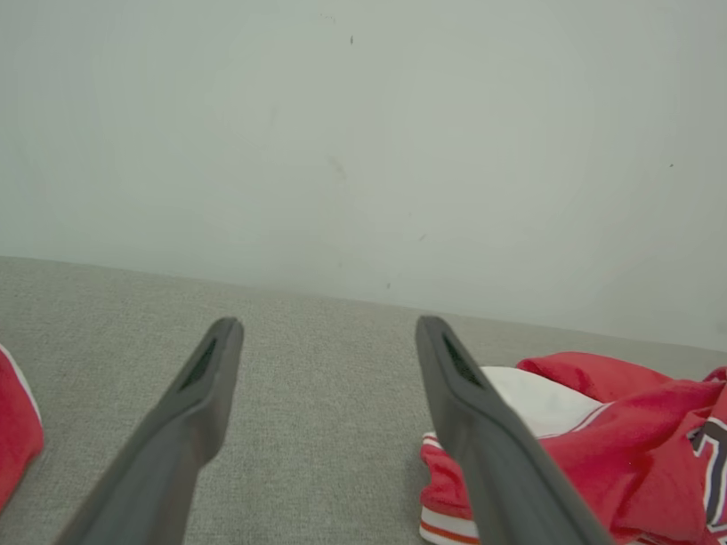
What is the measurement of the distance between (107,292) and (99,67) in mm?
332

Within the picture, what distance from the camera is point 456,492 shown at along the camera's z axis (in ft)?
0.65

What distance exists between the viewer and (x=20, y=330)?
25.9 centimetres

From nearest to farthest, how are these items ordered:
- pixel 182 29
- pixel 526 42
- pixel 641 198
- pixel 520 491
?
pixel 520 491, pixel 182 29, pixel 526 42, pixel 641 198

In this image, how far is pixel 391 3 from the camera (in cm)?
53.8

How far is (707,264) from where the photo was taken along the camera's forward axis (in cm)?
85.8

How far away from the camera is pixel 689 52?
0.66 meters

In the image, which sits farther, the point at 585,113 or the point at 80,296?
the point at 585,113

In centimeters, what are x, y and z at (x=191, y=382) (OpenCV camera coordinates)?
(-3.3, 2.1, 8.1)

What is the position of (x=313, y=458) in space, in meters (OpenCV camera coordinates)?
(-0.026, 0.098, 0.229)

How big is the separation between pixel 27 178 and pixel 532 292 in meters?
0.80

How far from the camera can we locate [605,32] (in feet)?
2.02

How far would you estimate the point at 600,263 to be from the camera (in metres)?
0.80

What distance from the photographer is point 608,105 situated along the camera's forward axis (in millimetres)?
666

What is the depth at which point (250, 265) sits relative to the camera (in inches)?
25.94

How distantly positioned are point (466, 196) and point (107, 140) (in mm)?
512

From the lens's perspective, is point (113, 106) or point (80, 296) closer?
point (80, 296)

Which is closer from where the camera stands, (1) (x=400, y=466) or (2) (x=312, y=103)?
(1) (x=400, y=466)

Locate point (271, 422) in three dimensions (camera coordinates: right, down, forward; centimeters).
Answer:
(-5.1, 8.5, 24.4)

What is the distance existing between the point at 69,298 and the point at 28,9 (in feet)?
1.27

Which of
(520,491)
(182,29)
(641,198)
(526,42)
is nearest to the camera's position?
(520,491)

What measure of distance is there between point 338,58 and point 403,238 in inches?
11.01

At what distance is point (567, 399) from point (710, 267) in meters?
0.79
